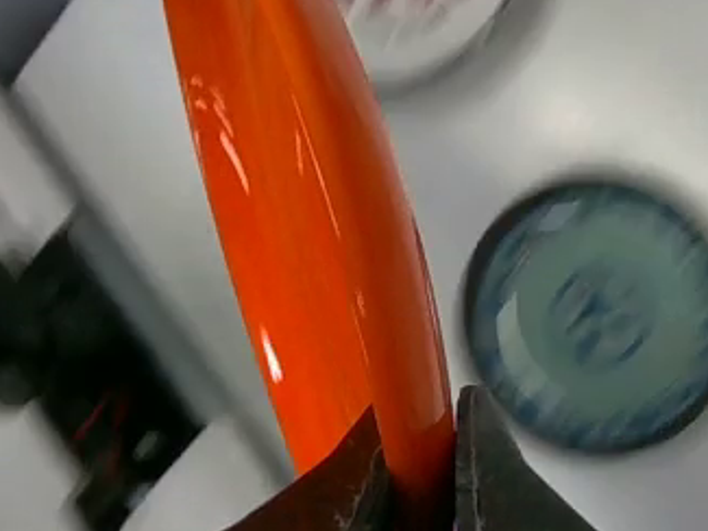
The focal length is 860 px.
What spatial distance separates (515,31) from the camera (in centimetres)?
50.2

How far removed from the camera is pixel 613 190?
1.487ft

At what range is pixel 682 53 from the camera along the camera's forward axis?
17.69 inches

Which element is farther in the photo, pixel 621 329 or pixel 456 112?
pixel 456 112

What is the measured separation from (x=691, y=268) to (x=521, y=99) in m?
0.142

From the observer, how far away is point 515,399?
45.9cm

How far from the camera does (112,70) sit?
661mm

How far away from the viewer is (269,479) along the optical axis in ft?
1.739

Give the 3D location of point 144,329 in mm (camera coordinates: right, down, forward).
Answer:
(-138, 44, 596)

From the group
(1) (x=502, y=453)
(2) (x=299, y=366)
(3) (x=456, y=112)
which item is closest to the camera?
(1) (x=502, y=453)

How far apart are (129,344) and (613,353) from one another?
32.5 cm

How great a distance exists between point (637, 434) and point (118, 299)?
0.360 metres

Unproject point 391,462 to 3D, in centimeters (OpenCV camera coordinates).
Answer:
(0.5, 2.4, 10.4)

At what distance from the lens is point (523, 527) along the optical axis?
0.266ft

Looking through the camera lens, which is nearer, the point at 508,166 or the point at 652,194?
the point at 652,194

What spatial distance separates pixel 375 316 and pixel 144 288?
0.523 m

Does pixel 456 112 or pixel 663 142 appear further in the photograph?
pixel 456 112

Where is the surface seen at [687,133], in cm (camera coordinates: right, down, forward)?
(17.8, -7.1, 44.0)

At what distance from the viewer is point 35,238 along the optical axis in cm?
66.1

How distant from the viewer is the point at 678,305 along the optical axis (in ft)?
1.394

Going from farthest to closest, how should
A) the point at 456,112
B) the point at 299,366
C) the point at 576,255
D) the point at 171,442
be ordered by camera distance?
the point at 171,442 → the point at 456,112 → the point at 576,255 → the point at 299,366

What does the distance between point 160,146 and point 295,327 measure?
0.431 metres

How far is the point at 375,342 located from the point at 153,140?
0.550 meters
